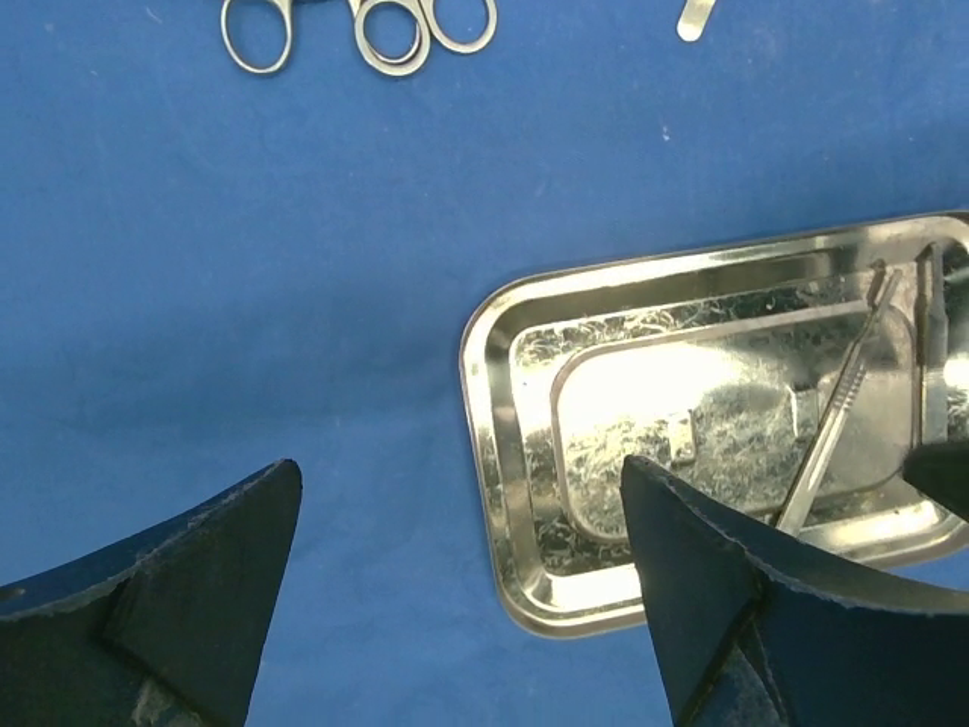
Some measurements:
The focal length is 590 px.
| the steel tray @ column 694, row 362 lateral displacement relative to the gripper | Right: 9.6 cm. |
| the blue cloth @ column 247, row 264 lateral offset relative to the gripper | Left: 8.6 cm. |
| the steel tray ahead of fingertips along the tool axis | 9.2 cm. |
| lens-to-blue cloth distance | 22.6 cm. |
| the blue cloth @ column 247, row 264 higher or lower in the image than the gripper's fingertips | Higher. |
